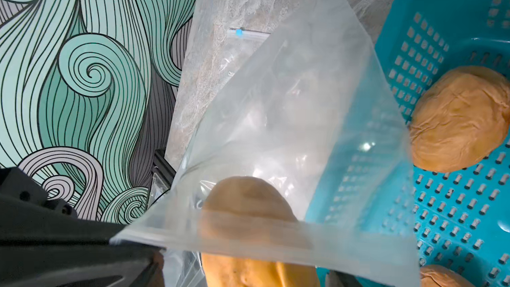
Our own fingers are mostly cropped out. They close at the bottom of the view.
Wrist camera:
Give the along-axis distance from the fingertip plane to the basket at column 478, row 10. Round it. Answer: Approximately 17 cm.
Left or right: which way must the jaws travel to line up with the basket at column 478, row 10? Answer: That's right.
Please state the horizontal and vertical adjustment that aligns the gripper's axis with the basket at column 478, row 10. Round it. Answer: You'd move 20 cm right and 10 cm up.
